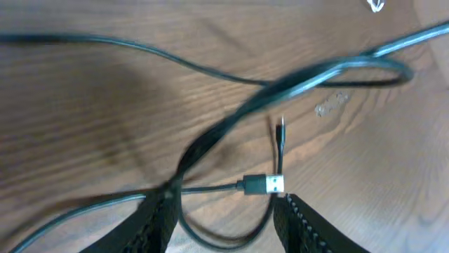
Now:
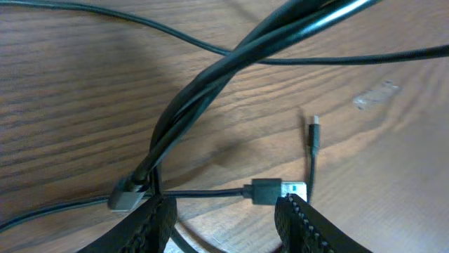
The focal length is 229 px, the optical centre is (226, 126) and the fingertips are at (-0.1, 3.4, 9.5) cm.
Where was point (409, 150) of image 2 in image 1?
[357, 147]
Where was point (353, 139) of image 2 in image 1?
[316, 140]
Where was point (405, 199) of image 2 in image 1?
[355, 186]
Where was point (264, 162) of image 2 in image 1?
[247, 162]
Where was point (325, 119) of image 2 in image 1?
[294, 125]
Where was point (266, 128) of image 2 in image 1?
[248, 134]
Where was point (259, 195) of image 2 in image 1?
[249, 188]
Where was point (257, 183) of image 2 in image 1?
[248, 179]
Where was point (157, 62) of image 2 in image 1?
[161, 83]
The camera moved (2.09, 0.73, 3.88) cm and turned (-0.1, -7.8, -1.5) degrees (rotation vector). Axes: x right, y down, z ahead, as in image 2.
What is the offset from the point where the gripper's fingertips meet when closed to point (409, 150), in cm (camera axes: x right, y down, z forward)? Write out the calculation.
Match in image 1: (357, 147)
Lens distortion: small
Without the rotation = (357, 147) rotated by (0.1, 7.8, 1.5) degrees = (401, 153)
Parallax in x = 401 - 409 = -8 px, too small to triangulate
Depth ≈ 25.2 cm
Right of the camera ≈ 20.5 cm
Down from the camera ≈ 2.6 cm
From the fingertips = (right, down, depth) - fingertips = (20.5, 2.6, 25.2) - (-0.1, 3.4, 9.5) = (20.6, -0.8, 15.7) cm
Between the fingers? no
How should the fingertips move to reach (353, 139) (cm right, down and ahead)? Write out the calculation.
Match in image 1: (316, 140)
Lens distortion: small
Without the rotation = (316, 140) rotated by (0.1, 7.8, 1.5) degrees = (354, 143)
Parallax in y = 143 - 139 = 4 px, too small to triangulate
Depth ≈ 22.0 cm
Right of the camera ≈ 12.4 cm
Down from the camera ≈ 1.2 cm
From the fingertips = (right, down, depth) - fingertips = (12.4, 1.2, 22.0) - (-0.1, 3.4, 9.5) = (12.5, -2.2, 12.5) cm
Between the fingers? no
